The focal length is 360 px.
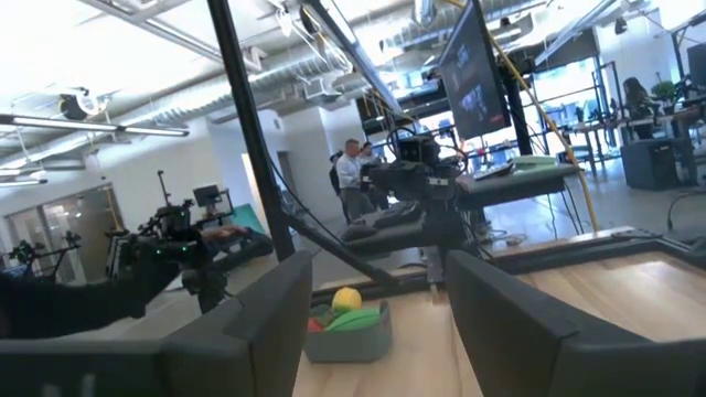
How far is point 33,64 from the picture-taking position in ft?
12.034

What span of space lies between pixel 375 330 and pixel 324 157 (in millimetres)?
5041

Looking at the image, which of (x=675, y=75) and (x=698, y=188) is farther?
(x=675, y=75)

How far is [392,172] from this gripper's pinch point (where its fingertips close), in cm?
48.7

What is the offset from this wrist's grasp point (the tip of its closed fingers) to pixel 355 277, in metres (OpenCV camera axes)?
(0.009, 0.194, 0.891)

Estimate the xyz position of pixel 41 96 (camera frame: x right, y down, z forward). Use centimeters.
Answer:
(-368.2, -125.6, 425.2)

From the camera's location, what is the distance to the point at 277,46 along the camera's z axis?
15.509ft

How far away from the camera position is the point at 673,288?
518 millimetres

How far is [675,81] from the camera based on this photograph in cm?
396.8

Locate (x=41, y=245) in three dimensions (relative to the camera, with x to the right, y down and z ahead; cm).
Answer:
(-433.7, 62.4, 500.7)

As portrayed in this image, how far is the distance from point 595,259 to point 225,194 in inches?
201.98

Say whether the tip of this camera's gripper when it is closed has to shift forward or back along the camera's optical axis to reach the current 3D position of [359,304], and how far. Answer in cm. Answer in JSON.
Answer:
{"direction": "forward", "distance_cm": 51.0}

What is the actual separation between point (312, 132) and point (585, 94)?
3.808 meters

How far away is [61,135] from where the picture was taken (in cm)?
508.6

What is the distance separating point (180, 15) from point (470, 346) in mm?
4415

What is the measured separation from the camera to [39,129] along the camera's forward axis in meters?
4.948

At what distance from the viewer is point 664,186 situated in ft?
12.621

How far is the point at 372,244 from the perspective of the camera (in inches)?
44.41

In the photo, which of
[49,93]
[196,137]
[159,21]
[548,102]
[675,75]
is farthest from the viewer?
[196,137]

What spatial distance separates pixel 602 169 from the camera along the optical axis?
479.5 cm

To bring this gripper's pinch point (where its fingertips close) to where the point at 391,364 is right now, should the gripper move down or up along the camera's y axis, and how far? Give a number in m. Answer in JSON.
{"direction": "down", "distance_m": 0.219}

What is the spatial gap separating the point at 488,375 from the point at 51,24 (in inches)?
177.80

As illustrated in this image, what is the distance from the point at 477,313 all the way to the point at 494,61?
3.576ft

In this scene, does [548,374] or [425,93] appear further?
[425,93]

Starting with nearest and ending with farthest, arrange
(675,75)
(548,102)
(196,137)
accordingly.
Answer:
1. (675,75)
2. (548,102)
3. (196,137)

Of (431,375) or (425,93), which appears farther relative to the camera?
(425,93)

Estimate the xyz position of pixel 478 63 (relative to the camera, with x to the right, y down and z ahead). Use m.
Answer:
(0.395, -0.421, 1.088)
